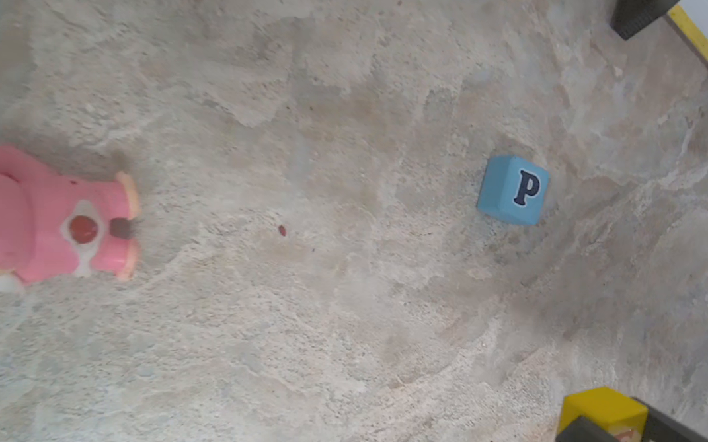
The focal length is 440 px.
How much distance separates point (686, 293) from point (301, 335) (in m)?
0.301

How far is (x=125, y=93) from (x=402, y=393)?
0.609ft

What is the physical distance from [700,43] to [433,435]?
0.270 meters

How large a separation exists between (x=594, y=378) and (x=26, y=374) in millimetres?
323

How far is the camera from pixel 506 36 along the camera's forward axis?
247mm

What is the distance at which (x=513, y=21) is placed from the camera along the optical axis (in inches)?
9.80

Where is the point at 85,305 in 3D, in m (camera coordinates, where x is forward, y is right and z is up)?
(0.170, -0.106, -0.032)

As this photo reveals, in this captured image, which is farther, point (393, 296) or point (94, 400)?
point (393, 296)

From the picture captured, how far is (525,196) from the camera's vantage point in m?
0.237

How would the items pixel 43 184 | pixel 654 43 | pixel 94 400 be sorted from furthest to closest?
pixel 654 43
pixel 94 400
pixel 43 184

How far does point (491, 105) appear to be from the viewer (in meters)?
0.247

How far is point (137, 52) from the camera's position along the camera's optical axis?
17.5cm

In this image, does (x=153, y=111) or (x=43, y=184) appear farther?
(x=153, y=111)

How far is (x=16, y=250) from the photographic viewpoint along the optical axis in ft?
0.446

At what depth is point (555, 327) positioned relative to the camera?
0.917 ft

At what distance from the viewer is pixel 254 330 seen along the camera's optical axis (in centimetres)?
19.9

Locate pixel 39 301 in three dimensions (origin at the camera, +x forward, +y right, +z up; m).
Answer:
(0.163, -0.119, -0.029)

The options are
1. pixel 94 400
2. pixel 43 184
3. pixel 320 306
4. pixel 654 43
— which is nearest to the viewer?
pixel 43 184

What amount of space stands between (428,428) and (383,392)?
39 millimetres

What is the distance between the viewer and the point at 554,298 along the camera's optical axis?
10.90 inches

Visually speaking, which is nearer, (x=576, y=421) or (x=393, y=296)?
(x=576, y=421)

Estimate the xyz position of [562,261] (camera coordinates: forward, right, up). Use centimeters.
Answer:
(27.7, 12.9, -2.6)

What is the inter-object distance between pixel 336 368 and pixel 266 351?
0.124 feet
